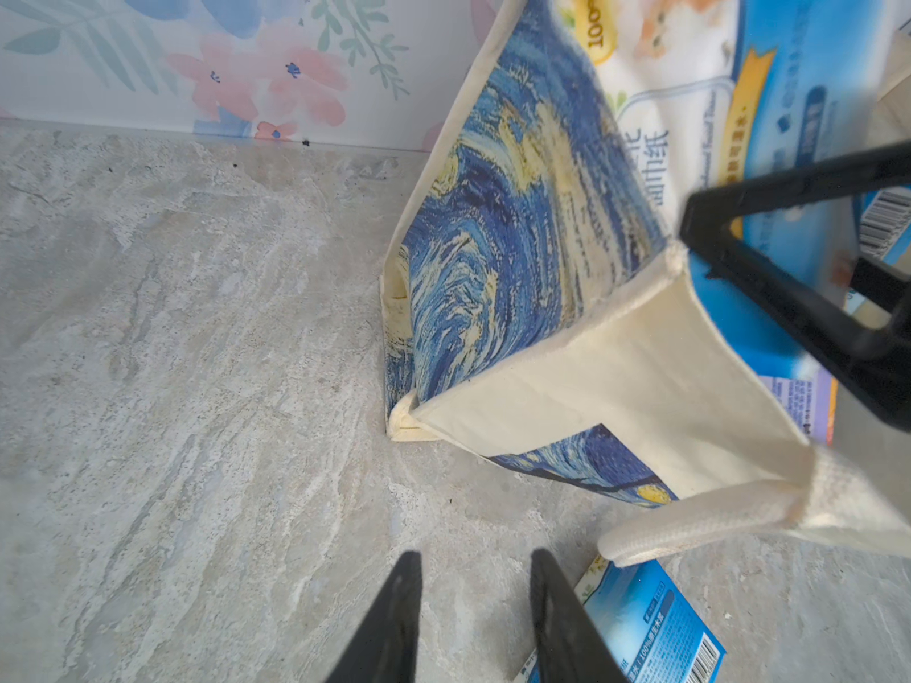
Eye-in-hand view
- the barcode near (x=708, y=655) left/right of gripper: Right.
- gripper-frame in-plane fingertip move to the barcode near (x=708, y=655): Right: 171 mm / down: 230 mm.
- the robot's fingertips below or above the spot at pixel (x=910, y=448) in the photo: Below.
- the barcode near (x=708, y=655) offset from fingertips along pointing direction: 93 mm.
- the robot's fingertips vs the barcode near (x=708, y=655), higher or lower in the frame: Higher.
